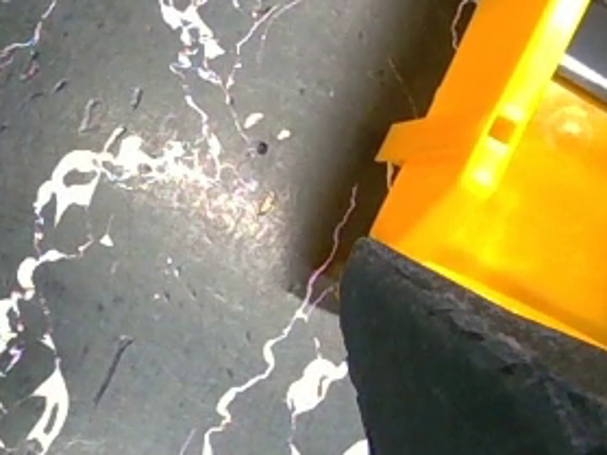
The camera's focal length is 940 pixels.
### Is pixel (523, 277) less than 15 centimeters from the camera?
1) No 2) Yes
1

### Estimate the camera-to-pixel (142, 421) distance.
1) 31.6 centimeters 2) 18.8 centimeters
1

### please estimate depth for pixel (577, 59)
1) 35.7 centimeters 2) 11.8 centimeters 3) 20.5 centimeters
1

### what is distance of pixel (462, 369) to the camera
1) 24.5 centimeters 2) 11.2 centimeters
2

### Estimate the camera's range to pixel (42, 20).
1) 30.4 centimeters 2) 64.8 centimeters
1

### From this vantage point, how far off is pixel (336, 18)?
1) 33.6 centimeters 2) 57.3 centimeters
1

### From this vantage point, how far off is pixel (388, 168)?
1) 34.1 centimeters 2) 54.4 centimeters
1

